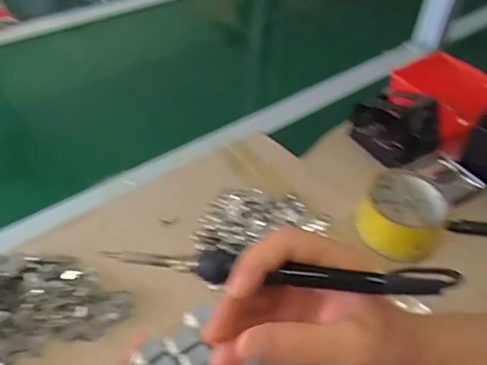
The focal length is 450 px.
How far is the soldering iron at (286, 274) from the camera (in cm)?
27.3
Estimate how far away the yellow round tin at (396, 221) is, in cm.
46.8
